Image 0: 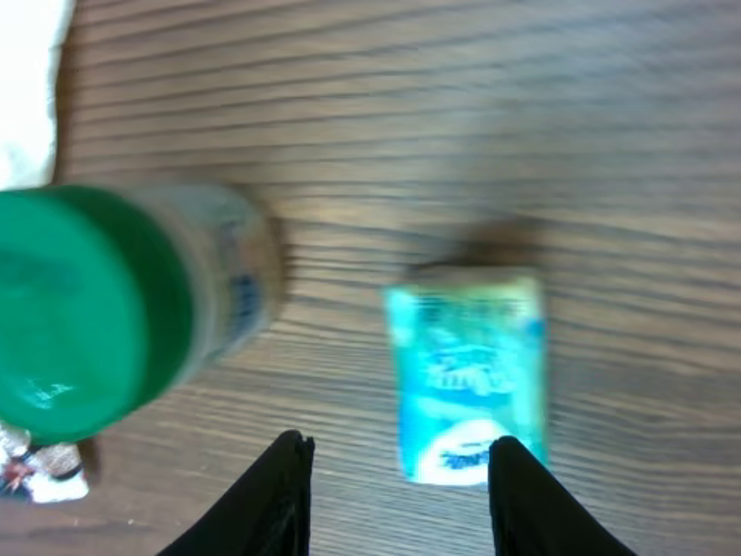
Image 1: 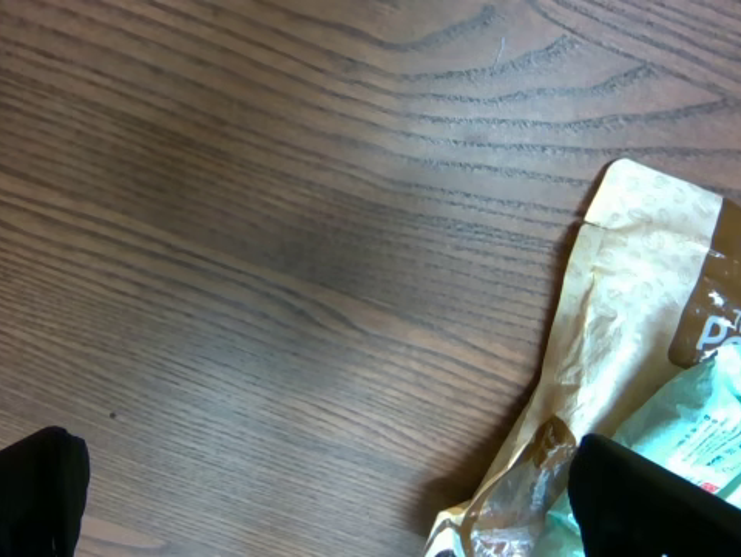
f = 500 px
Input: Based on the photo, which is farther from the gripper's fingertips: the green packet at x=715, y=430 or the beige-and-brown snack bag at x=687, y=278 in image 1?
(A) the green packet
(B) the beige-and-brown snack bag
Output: (B)
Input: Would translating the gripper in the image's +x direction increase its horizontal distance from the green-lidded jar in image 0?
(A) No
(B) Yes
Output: (B)
